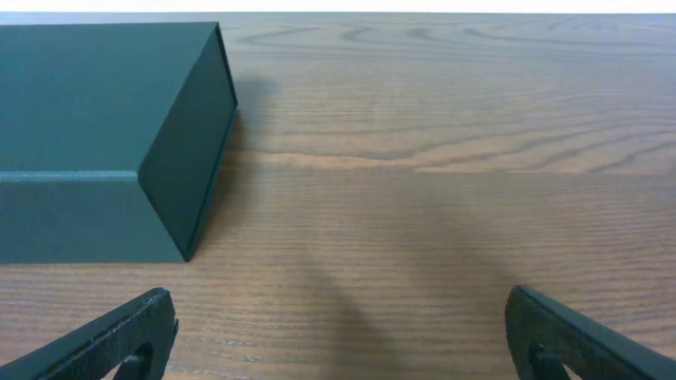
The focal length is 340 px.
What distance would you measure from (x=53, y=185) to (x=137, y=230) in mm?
46

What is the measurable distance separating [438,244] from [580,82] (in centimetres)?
29.1

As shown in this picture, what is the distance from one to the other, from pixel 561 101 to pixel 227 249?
35.3 cm

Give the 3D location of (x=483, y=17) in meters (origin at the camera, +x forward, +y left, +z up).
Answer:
(0.503, -0.219, 0.253)

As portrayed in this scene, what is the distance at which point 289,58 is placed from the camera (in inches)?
16.29

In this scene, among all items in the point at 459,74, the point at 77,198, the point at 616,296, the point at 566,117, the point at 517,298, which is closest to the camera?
the point at 517,298

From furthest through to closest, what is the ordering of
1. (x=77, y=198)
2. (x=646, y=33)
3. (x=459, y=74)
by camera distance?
(x=646, y=33), (x=459, y=74), (x=77, y=198)

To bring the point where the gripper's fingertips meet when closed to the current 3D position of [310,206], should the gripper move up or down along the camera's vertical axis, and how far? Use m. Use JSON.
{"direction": "up", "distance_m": 0.021}

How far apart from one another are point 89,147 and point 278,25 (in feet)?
1.228

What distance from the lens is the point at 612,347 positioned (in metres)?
0.062

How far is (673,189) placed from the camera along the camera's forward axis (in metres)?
0.265

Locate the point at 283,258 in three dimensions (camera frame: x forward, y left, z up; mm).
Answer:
(224, 33, -46)

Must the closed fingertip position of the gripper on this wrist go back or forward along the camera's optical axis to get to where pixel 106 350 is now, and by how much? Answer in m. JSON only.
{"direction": "back", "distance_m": 0.023}

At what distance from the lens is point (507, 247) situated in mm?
229

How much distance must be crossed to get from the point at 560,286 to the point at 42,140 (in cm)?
30.7

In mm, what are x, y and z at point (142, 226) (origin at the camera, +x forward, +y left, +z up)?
(193, 109, -22)

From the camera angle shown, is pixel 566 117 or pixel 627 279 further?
pixel 566 117

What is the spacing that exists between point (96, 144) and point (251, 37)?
0.330 meters

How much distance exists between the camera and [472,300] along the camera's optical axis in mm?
204

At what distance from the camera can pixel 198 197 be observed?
9.40 inches

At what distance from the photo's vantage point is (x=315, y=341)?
18.8cm

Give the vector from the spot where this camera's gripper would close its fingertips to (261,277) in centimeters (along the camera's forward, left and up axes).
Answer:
(12.0, 4.6, -2.1)

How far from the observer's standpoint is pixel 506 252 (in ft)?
0.744

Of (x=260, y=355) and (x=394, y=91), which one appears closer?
(x=260, y=355)

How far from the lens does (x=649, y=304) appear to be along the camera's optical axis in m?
0.202

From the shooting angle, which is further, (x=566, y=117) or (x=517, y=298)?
(x=566, y=117)

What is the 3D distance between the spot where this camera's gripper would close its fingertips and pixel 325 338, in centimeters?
10.6
